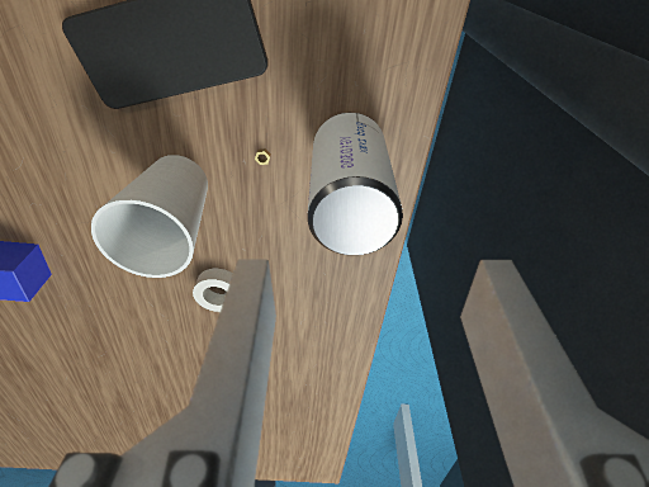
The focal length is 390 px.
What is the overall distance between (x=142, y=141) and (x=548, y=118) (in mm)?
634

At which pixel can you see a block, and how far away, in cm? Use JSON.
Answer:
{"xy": [22, 270], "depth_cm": 42.1}

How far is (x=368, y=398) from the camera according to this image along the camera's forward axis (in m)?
2.261

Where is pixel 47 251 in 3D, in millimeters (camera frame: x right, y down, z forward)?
(-317, 9, 451)

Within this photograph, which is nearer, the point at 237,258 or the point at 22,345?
the point at 237,258

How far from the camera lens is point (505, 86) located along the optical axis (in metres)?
0.829

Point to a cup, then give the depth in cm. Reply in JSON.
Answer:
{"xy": [148, 228], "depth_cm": 36.7}

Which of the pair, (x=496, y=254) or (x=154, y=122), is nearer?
(x=154, y=122)

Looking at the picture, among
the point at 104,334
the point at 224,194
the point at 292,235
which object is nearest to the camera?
the point at 224,194

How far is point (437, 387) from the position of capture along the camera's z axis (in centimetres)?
217.8

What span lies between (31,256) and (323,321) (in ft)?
1.131

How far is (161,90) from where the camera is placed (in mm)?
329

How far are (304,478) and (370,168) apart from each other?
79.7 cm

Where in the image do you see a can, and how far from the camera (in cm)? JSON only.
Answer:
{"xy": [353, 187], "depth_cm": 25.3}

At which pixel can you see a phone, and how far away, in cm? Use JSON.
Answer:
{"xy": [165, 47], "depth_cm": 30.8}

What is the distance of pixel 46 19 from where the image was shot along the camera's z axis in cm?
30.4

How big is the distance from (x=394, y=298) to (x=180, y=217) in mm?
1522

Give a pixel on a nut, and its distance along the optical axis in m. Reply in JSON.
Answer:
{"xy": [260, 160], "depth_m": 0.372}

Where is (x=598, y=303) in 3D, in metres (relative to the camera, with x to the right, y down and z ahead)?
(0.362, 0.079, 0.520)

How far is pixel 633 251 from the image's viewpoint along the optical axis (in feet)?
1.548

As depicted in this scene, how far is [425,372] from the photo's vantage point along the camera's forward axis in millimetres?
2090

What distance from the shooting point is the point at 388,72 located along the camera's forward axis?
0.325 m
